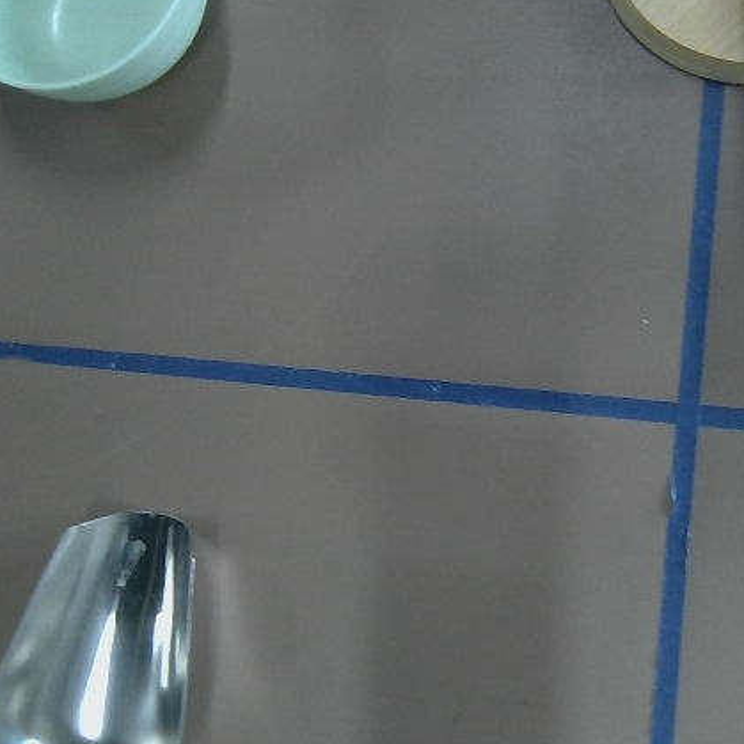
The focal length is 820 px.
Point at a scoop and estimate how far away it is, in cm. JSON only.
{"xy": [86, 702], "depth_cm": 38.0}
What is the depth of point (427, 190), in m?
0.41
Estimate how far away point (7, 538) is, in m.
0.42
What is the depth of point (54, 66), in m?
0.43
